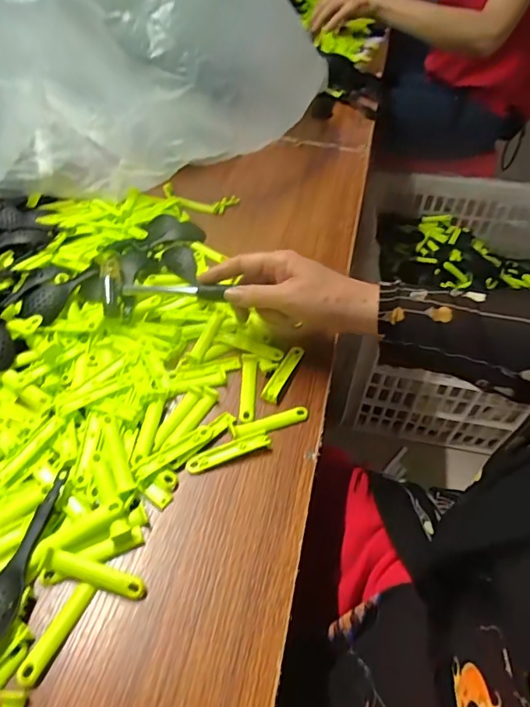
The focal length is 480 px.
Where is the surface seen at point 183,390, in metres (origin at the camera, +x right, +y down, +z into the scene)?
(-0.080, 0.036, 0.466)

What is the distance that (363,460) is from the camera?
121.7cm

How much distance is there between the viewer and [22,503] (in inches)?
14.85

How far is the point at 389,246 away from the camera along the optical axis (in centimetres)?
128.5

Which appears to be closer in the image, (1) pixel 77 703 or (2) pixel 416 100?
(1) pixel 77 703

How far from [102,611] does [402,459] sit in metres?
0.973

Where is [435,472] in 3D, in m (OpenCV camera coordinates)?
(0.417, 0.291, 1.185)

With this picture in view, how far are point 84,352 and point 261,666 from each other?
32.8 cm

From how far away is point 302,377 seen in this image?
1.605 ft

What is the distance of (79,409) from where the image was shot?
445 mm

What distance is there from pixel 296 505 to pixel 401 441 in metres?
0.892

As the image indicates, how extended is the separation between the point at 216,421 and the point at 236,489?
69 millimetres

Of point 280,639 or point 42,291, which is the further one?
point 42,291

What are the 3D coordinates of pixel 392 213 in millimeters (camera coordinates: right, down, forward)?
(358, -395, 1333)

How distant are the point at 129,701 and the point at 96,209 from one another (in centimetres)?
56.9

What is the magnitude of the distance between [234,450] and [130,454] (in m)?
0.090

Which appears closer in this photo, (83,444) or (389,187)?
(83,444)

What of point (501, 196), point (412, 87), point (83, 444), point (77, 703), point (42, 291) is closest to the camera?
point (77, 703)

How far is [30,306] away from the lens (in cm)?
50.6

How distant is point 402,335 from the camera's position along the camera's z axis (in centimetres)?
43.6

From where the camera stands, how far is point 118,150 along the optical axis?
0.679m

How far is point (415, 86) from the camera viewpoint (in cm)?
114.2

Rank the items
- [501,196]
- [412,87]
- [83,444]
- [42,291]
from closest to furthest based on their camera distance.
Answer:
[83,444], [42,291], [412,87], [501,196]
